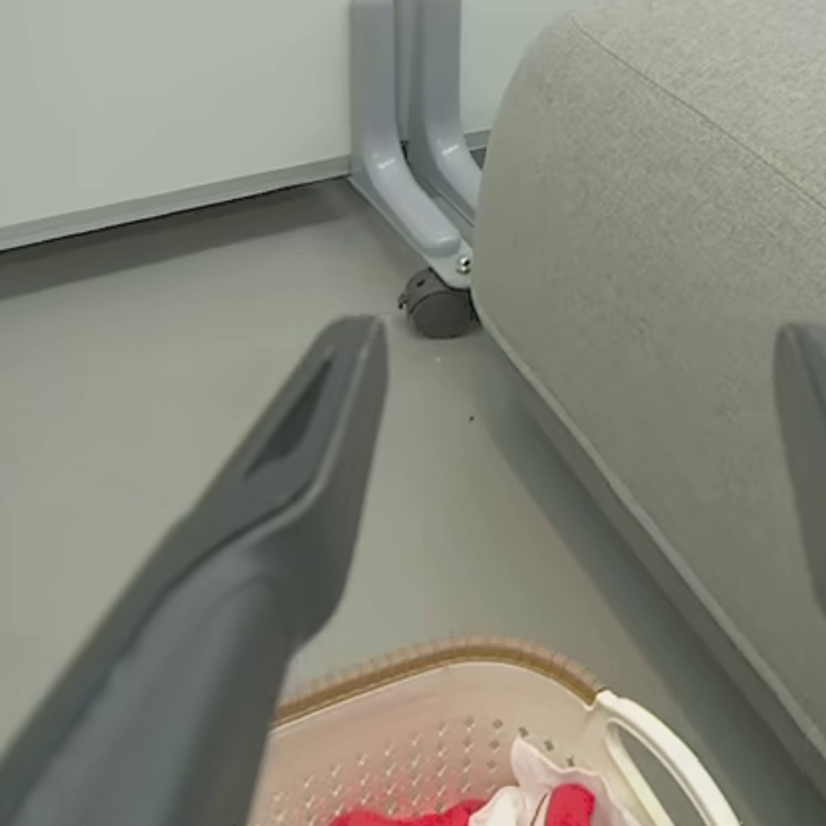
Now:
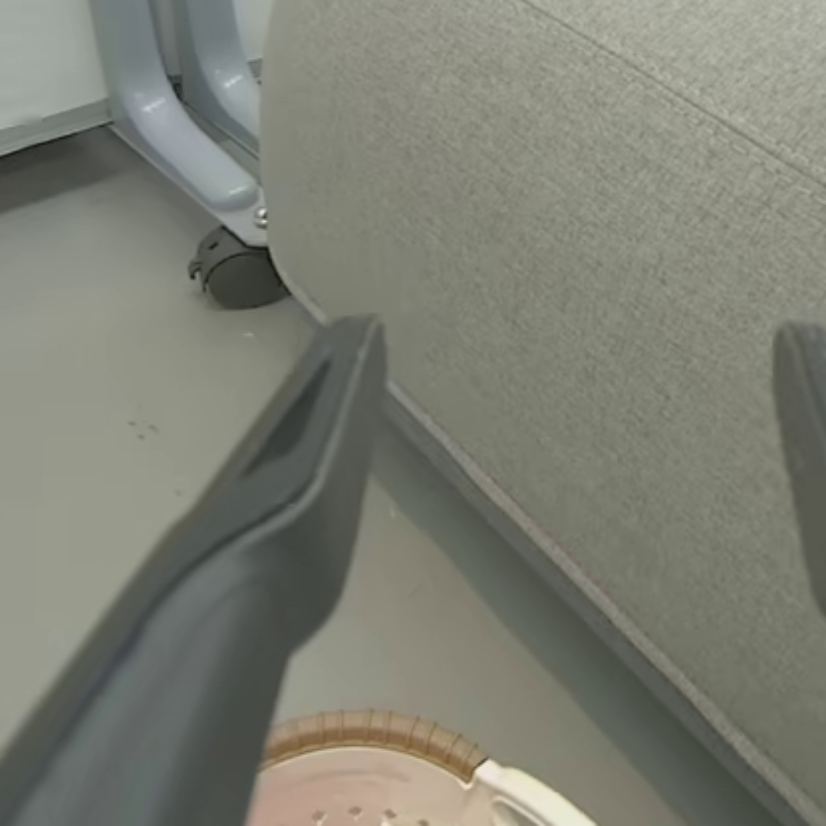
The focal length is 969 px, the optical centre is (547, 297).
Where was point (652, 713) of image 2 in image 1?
[742, 723]
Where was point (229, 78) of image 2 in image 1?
[448, 146]
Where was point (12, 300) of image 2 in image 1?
[252, 310]
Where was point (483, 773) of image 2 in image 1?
[602, 698]
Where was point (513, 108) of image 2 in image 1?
[683, 197]
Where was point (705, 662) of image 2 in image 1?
[788, 656]
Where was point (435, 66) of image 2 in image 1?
[627, 159]
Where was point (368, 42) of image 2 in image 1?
[576, 136]
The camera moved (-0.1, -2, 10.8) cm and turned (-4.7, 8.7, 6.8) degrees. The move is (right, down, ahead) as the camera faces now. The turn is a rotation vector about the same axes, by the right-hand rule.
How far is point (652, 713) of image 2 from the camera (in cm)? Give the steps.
Match in image 1: (742, 723)
Lens distortion: small
Corrected for the turn = (742, 723) rotated by (4.7, -8.7, -6.8) degrees = (631, 607)
Shift in y = 607 - 713 = -106 px
Pixels from centre = 607 - 297 = 310 px
Depth = (focal length * move down - pixels from centre * move ahead) / shift = (969 * (-2) - 310 * 10.8) / (-106) = (-1938 - 3348) / (-106) = -5286 / (-106) = 49.9 cm
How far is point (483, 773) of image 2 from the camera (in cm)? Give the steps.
Match in image 1: (602, 698)
Lens distortion: small
Corrected for the turn = (602, 698) rotated by (4.7, -8.7, -6.8) degrees = (497, 607)
Shift in y = 607 - 773 = -166 px
Pixels from centre = 607 - 297 = 310 px
Depth = (focal length * move down - pixels from centre * move ahead) / shift = (969 * (-2) - 310 * 10.8) / (-166) = (-1938 - 3348) / (-166) = -5286 / (-166) = 31.8 cm
